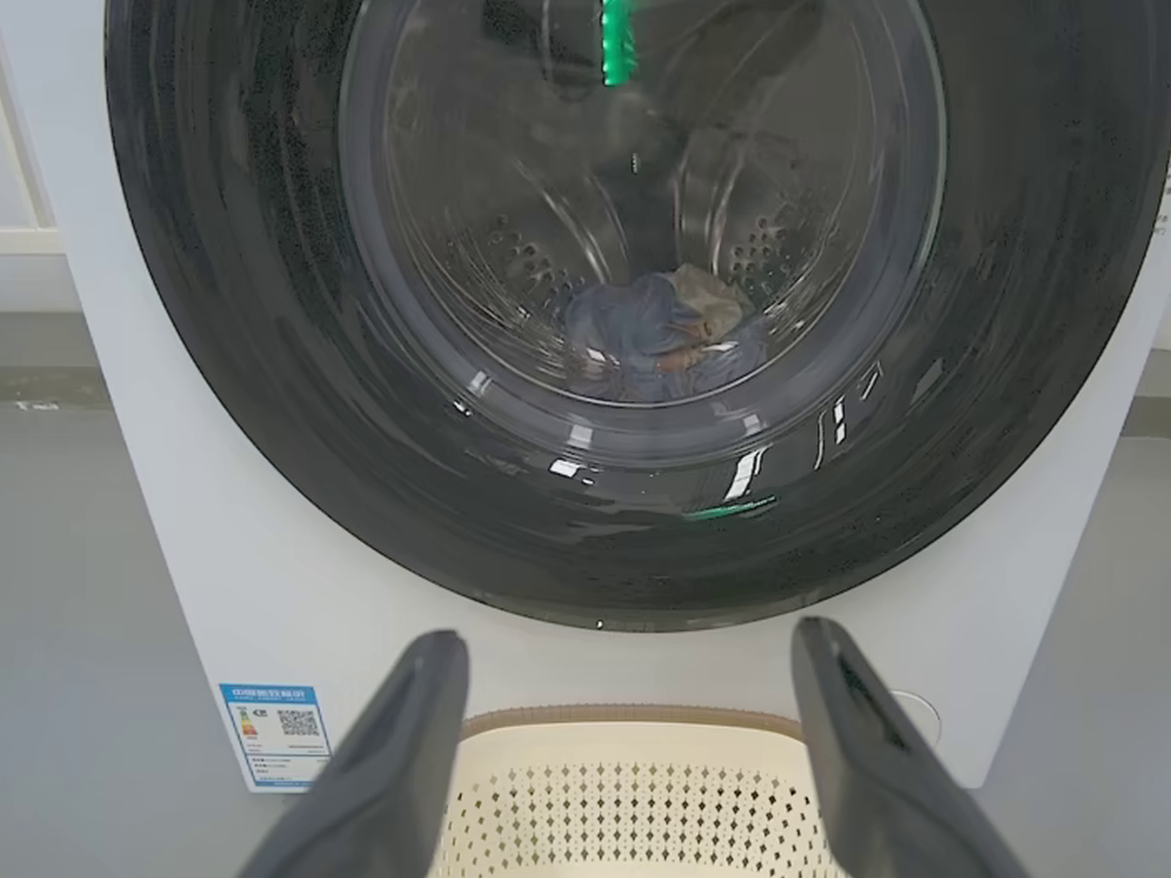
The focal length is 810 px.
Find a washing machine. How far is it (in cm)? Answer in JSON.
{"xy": [407, 214], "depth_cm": 41.6}
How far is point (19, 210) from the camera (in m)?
1.065
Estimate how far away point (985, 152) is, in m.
0.367
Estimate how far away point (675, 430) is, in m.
0.480
